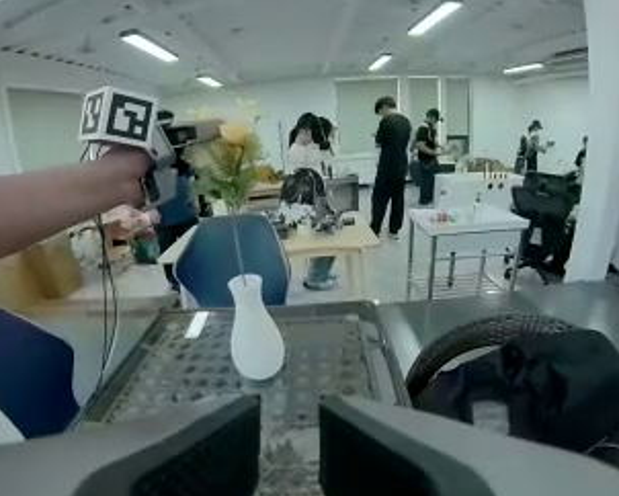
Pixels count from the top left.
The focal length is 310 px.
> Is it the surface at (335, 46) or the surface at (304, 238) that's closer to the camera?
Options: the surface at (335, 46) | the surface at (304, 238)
the surface at (304, 238)
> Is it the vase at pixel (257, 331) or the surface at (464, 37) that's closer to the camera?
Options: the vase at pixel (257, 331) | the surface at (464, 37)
the vase at pixel (257, 331)
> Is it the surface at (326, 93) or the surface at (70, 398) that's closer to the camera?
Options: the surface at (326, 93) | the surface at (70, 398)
the surface at (70, 398)
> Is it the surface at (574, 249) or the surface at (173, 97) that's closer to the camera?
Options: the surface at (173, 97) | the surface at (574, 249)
the surface at (574, 249)
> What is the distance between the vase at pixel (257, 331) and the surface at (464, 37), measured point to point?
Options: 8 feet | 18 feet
18 feet
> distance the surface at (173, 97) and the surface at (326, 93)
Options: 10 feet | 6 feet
10 feet
